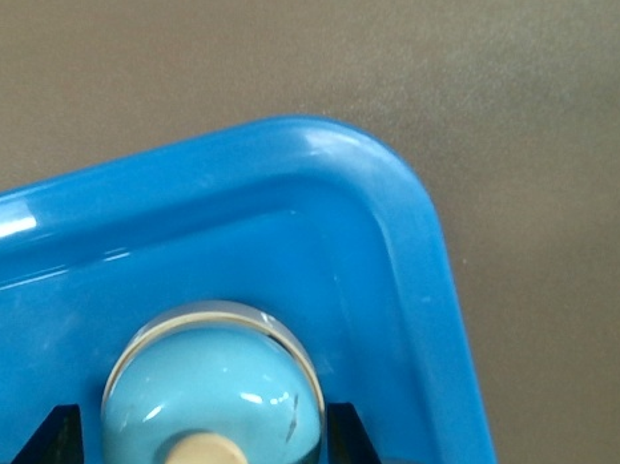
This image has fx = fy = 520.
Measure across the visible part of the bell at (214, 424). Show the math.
Actual size ≈ 5.6 cm
Opposite edges: (103, 424), (322, 424)
Apparent size = 322 − 103 = 219 px
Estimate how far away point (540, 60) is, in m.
0.150
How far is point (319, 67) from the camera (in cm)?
15.1
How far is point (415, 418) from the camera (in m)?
0.134
